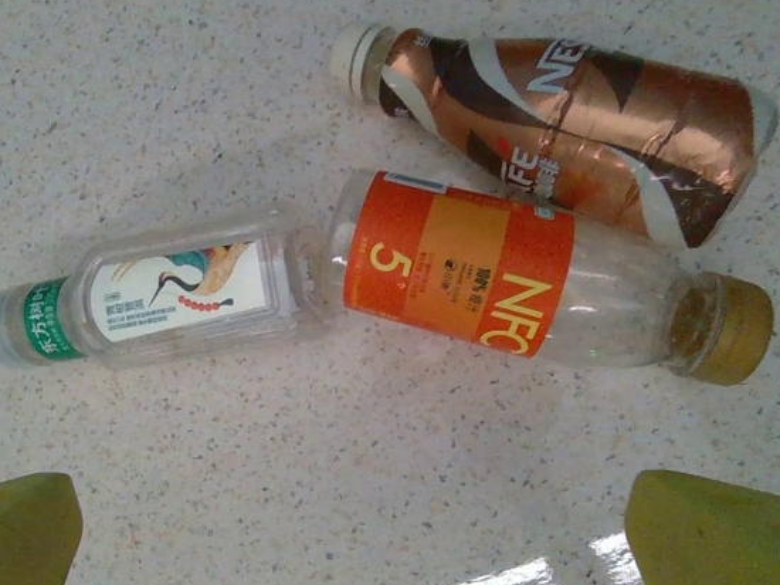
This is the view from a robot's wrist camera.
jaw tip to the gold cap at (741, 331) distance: 0.166 meters.
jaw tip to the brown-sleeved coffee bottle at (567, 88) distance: 0.161 meters.
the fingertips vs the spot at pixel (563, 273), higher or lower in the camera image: Lower.
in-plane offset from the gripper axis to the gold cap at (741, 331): 0.134 meters to the right, 0.023 meters down.
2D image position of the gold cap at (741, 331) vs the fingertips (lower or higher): Higher.
